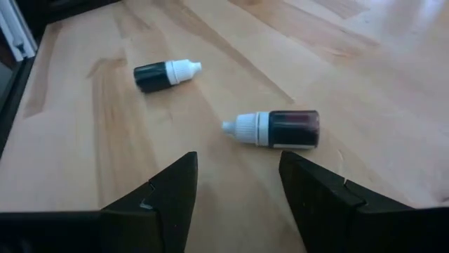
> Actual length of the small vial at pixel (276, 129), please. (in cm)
Around 4.5 cm, longest side.
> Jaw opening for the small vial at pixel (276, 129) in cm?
My estimate is 1.6 cm.
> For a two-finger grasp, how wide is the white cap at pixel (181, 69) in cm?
1.4 cm wide.
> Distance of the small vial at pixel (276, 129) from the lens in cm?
The camera is 10.0 cm from the small vial at pixel (276, 129).
